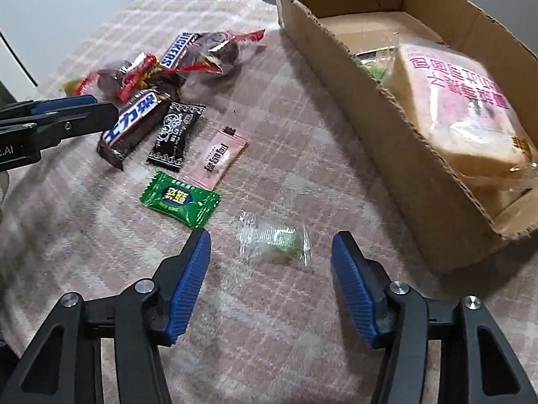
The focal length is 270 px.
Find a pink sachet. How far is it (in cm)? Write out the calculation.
Pixel: (220, 156)
Edge pixels: (196, 185), (236, 132)
Size in the image = sqrt((236 - 196)^2 + (185 - 132)^2) = 66 px
Actual size ≈ 4.4 cm
Distance = focal length * actual size / size in the image = 270 * 4.4 / 66 = 18.0 cm
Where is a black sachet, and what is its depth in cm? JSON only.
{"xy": [176, 134], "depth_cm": 17.1}
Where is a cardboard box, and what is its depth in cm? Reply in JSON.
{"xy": [358, 84], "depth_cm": 12.3}
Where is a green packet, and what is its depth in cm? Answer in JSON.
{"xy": [179, 199], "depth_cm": 15.1}
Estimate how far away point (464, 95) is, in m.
0.118
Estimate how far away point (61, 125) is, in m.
0.117
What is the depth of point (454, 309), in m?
0.063
